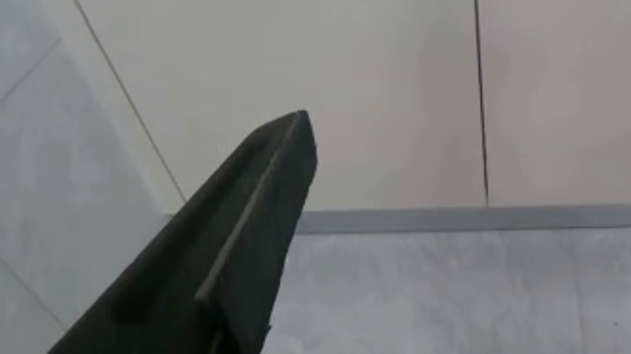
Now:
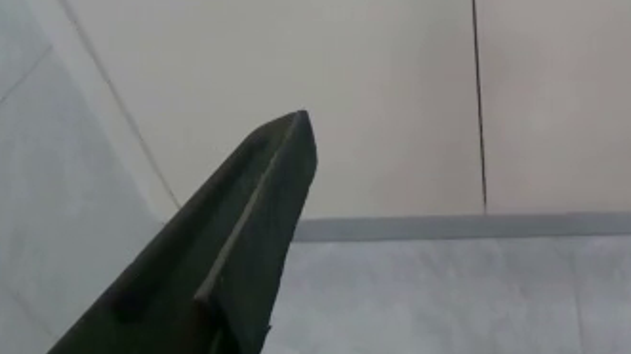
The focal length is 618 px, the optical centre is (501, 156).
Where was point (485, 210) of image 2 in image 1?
[486, 202]
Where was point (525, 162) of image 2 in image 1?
[526, 155]
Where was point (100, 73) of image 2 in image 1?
[106, 65]
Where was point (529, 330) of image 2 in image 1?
[530, 321]
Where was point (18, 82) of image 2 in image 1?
[26, 74]
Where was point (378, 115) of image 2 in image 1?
[381, 107]
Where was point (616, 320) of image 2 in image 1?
[617, 312]
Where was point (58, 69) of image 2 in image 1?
[65, 61]
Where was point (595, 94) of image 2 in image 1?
[596, 86]
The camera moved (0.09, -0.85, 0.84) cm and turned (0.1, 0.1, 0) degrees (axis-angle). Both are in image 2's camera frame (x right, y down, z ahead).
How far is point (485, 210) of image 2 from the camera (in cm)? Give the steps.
Same point in image 1: (486, 202)
Lens distortion: small
With the camera's turn undone = (486, 202) rotated by (-0.1, -0.1, 0) degrees = (485, 203)
Disparity in y = 203 - 210 = -7 px, too small to triangulate
Depth by eye ≈ 85.4 cm
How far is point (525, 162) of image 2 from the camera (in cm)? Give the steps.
Same point in image 1: (526, 155)
Lens distortion: small
With the camera's turn undone = (526, 155) rotated by (-0.1, -0.1, 0) degrees = (525, 156)
Disparity in y = 156 - 162 = -6 px, too small to triangulate
Depth by eye ≈ 79.1 cm
